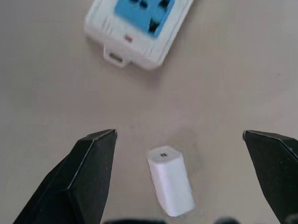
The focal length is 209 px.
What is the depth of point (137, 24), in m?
0.147
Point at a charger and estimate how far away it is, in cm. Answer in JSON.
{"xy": [171, 181], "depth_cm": 17.2}
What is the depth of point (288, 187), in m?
0.070
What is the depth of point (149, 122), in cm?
19.4
